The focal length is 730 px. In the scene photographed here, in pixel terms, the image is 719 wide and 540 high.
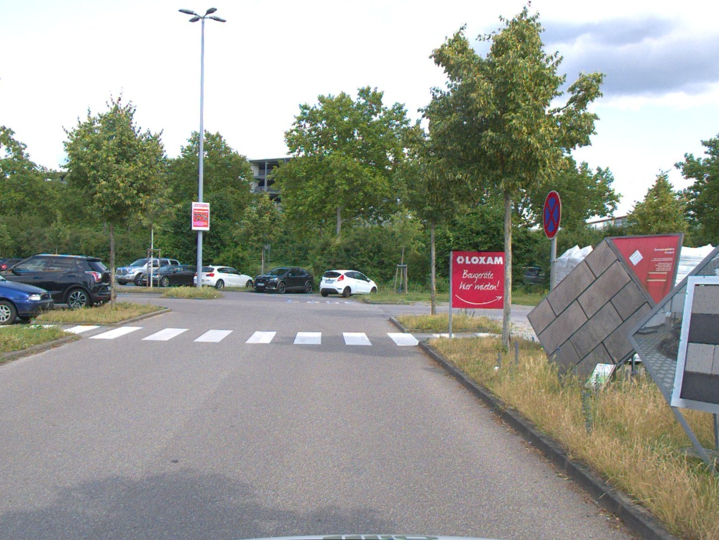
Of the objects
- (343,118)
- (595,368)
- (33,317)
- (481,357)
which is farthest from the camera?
(343,118)

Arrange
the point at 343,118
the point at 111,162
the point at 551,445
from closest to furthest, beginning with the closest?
the point at 551,445 < the point at 111,162 < the point at 343,118

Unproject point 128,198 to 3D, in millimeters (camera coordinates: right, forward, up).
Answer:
(-5942, 18493, 1741)

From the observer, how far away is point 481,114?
1043cm

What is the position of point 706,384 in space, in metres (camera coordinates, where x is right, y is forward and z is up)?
(2.40, 5.08, -0.75)

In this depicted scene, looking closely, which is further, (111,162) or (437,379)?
(111,162)

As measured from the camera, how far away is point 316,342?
14.2 metres

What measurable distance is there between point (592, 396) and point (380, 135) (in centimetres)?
5578

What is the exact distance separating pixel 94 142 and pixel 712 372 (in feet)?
56.5

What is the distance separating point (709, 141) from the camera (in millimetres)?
44669

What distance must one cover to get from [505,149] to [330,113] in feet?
158

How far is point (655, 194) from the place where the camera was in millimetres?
33475

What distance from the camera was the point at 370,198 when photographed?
5761 centimetres

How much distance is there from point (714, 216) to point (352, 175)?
24.8 meters

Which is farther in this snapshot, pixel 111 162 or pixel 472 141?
pixel 111 162

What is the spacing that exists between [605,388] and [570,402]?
0.34 metres

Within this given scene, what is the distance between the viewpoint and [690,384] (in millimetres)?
5192

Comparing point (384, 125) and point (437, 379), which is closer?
point (437, 379)

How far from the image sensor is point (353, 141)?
57.6 m

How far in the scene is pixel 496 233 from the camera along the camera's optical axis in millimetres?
43499

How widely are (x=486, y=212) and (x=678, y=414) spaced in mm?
40591

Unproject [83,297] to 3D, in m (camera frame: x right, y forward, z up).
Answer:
(-8.12, 21.18, -0.78)

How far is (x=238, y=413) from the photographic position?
744 centimetres
